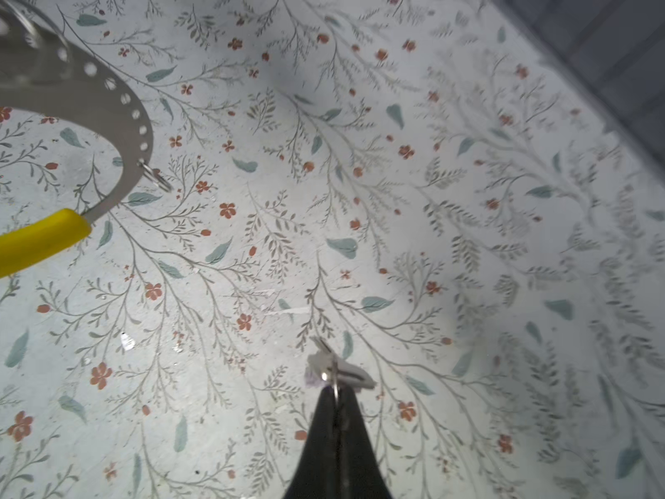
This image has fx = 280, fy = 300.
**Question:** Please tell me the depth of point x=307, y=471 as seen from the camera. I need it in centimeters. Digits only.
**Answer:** 6.3

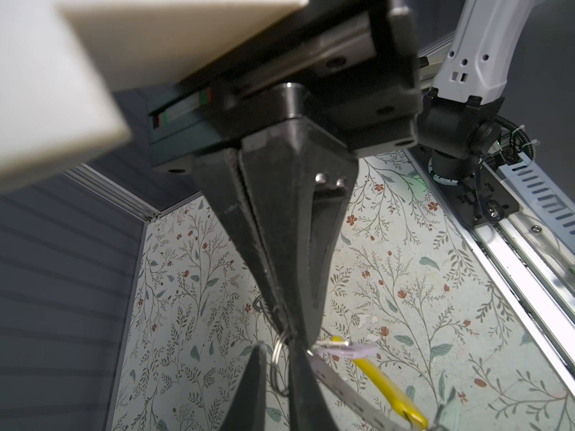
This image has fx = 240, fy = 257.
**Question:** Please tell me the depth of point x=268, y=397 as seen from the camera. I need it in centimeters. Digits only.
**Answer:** 37.6

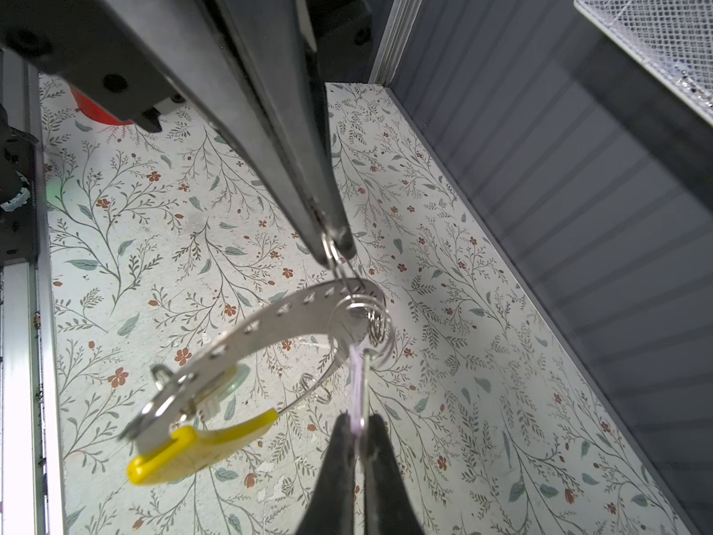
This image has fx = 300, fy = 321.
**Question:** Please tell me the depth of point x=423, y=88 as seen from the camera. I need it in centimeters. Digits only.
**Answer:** 76.2

